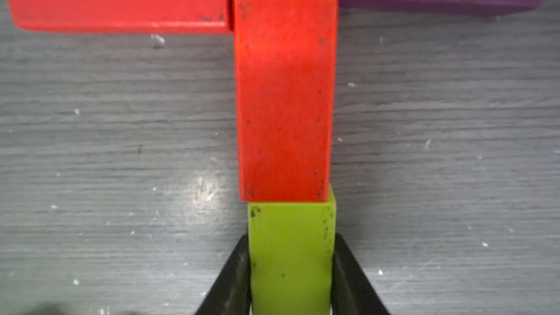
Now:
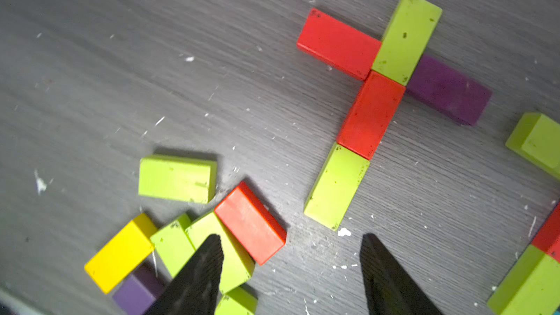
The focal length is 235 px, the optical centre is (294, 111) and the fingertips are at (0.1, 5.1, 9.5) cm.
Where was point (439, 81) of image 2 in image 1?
out of view
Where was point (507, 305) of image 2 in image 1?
out of view
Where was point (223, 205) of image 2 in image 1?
out of view
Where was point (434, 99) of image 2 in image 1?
out of view
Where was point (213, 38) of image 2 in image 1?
out of view
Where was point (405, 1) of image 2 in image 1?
out of view
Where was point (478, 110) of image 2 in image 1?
out of view
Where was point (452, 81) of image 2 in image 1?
out of view
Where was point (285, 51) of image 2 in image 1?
[45, 53]
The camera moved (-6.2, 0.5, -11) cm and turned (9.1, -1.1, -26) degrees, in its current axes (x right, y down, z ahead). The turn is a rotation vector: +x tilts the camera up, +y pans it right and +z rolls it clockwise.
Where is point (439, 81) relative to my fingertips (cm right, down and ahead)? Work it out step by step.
In image 1: out of view, so can't triangulate
Depth by eye ~ 17.5 cm
Right of the camera = (x - centre x) * depth / focal length = (439 - 294) * 17.5 / 235 = 10.8 cm
Down from the camera = (y - centre y) * depth / focal length = (81 - 111) * 17.5 / 235 = -2.2 cm
From the fingertips = (right, down, depth) - fingertips = (10.8, -2.2, 17.5) - (0.1, 5.1, 9.5) = (10.7, -7.3, 8.0) cm
Would closing now pinch that exact spot? no
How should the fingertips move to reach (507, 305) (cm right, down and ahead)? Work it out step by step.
In image 1: out of view, so can't triangulate
Depth by eye ~ 17.9 cm
Right of the camera ~ 16.3 cm
Down from the camera ~ 13.8 cm
From the fingertips = (right, down, depth) - fingertips = (16.3, 13.8, 17.9) - (0.1, 5.1, 9.5) = (16.2, 8.7, 8.4) cm
Would closing now pinch that exact spot? no
